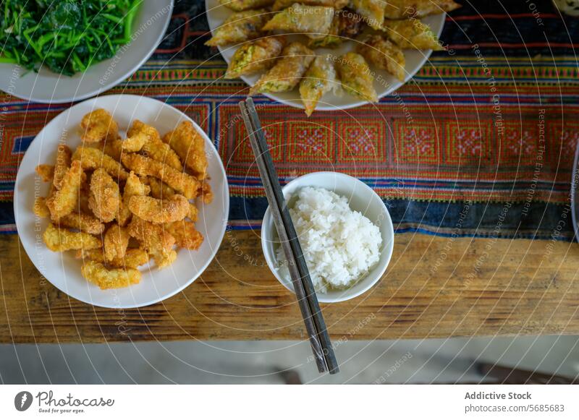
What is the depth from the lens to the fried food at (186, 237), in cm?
70.0
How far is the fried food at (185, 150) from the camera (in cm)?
70.6
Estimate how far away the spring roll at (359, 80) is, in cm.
72.2
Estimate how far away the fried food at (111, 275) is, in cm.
69.0
